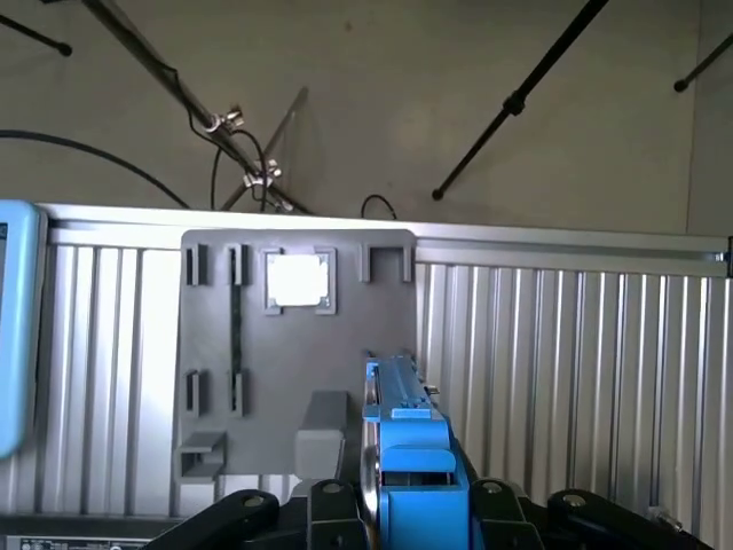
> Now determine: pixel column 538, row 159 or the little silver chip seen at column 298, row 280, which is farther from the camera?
Pixel column 538, row 159 lies farther out.
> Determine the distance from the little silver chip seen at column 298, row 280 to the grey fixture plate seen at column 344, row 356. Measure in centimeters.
My estimate is 7.9 cm.
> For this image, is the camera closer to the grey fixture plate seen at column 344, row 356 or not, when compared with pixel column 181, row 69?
Yes.
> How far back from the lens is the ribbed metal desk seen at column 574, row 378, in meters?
Estimated at 0.413 m.
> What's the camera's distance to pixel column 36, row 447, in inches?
15.5 in or so.
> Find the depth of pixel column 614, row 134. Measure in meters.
Around 1.279 m.
